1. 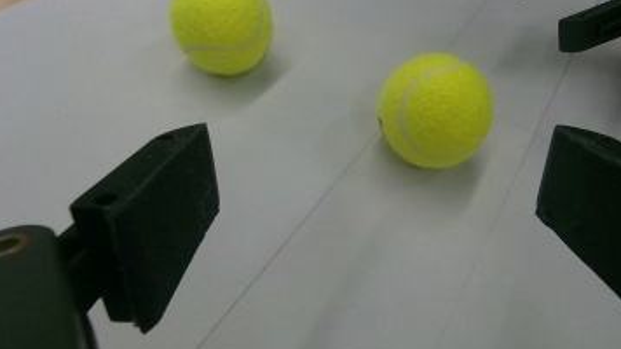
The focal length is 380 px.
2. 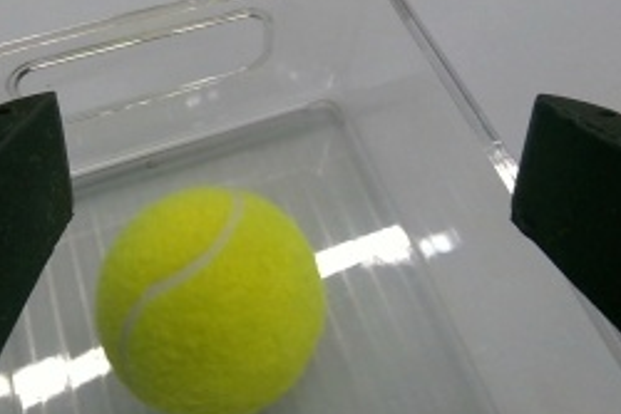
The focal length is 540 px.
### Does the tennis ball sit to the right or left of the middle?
left

